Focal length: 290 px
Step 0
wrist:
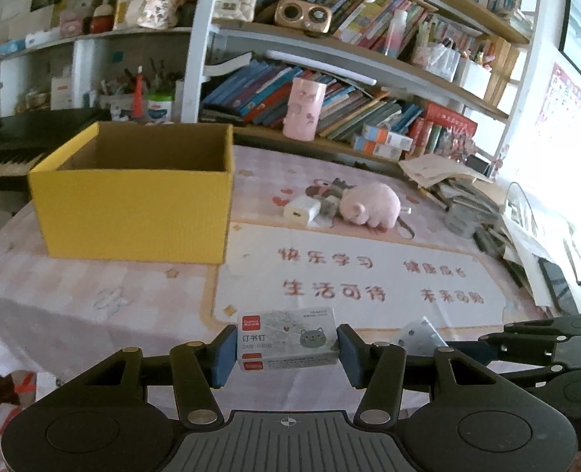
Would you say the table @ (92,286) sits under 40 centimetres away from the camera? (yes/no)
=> Yes
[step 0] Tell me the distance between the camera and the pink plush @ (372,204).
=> Approx. 46.9 centimetres
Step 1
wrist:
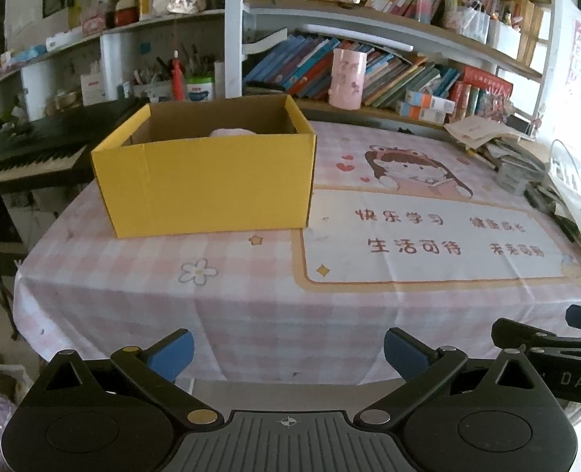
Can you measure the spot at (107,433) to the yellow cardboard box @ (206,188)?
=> Approx. 27.6 centimetres
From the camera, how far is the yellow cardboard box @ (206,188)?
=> Approx. 30.0 centimetres
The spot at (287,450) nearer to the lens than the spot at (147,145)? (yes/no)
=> Yes
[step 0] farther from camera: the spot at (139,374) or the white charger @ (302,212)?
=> The white charger @ (302,212)
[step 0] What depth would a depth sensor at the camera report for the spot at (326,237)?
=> Approx. 45.0 centimetres
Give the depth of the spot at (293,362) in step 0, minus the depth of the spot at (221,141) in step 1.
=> -14.7 centimetres
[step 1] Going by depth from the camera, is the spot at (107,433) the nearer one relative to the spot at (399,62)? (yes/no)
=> Yes
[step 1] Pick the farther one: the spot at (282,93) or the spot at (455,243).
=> The spot at (282,93)
